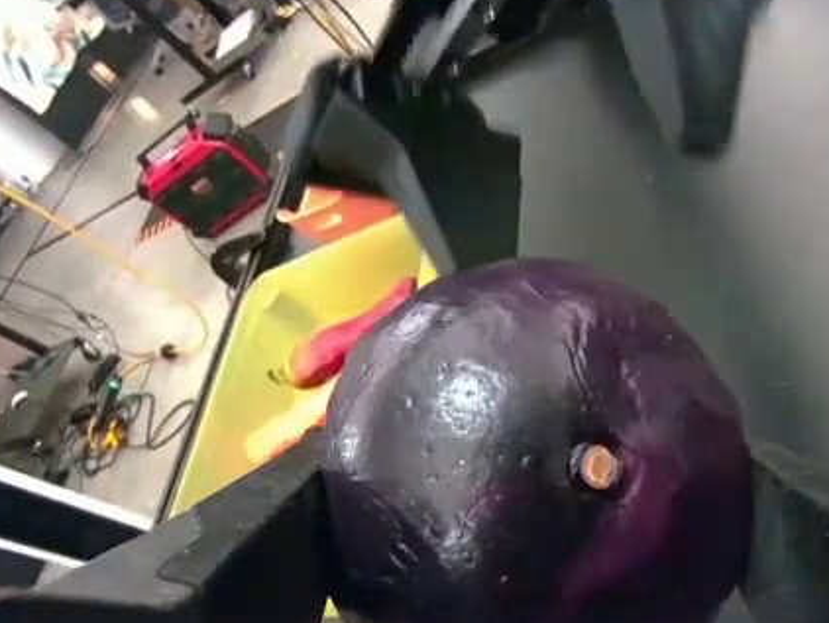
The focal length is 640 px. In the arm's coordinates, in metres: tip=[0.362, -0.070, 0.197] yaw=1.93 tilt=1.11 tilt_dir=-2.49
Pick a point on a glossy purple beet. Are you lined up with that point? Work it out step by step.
Glossy purple beet: at (539, 476)
Where the gripper would land if lowered straight down: (532, 457)
Gap right in the picture ≈ 0.011 m
Gap up in the picture ≈ -0.017 m
Picture right, in the arm's axes = (cos(yaw), sin(yaw)) = (cos(1.93), sin(1.93)) = (-0.352, 0.936)
Picture up, in the arm's axes = (-sin(yaw), cos(yaw)) = (-0.936, -0.352)
Move = gap right × picture right + gap up × picture up = 0.011 × (-0.352, 0.936) + (-0.017) × (-0.936, -0.352) = (0.012, 0.016) m
New position = tip + move = (0.362, -0.070) + (0.012, 0.016) = (0.374, -0.054) m
Length of the move = √(0.012² + 0.016²) = 0.02000 m
Lined up (within 0.02 m)? 0.02000 ≥ 0.02, so no
